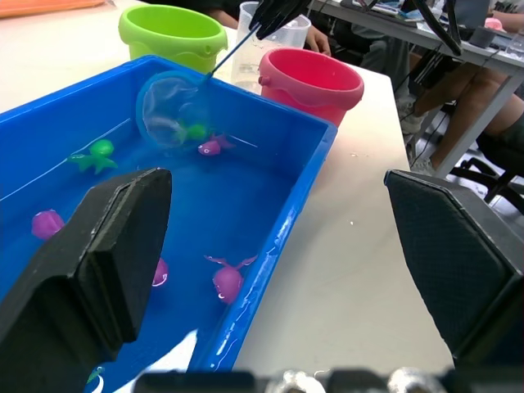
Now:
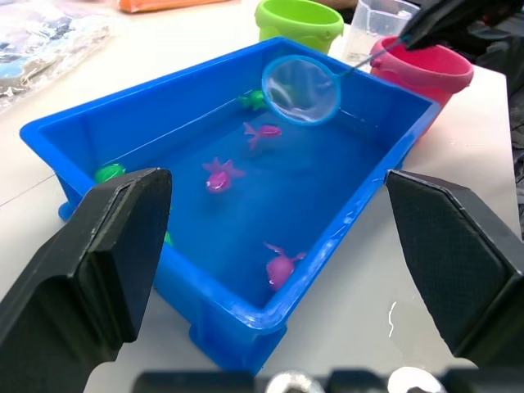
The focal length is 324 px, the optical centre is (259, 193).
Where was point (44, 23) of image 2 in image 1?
out of view
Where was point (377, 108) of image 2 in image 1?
[273, 133]
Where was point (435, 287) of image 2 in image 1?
on the gripper
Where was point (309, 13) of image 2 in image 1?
[187, 24]
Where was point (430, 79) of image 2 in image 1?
[323, 97]
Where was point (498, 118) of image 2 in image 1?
[389, 124]
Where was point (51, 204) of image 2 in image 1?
out of view
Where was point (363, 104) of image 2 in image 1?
[256, 129]
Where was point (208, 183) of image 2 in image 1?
hidden
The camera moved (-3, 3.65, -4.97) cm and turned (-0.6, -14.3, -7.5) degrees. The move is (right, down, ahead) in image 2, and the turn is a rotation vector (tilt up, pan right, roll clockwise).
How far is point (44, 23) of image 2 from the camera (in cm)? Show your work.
Match in image 1: out of view, so can't triangulate
Depth by eye ≈ 45.9 cm
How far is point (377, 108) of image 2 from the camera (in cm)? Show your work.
Match in image 1: (273, 133)
Lens distortion: small
Corrected for the turn = (273, 133) rotated by (0.6, 14.3, 7.5) degrees = (365, 135)
Disparity in y = 135 - 108 = 27 px
Pixels from centre = 135 - 193 = -58 px
Depth = (focal length · move down - pixels from centre · move ahead) / disparity = (324 · 3.65 - (-58) · (-4.97)) / 27 = (1182.6 - 288.26) / 27 = 894.34 / 27 = 33.1 cm
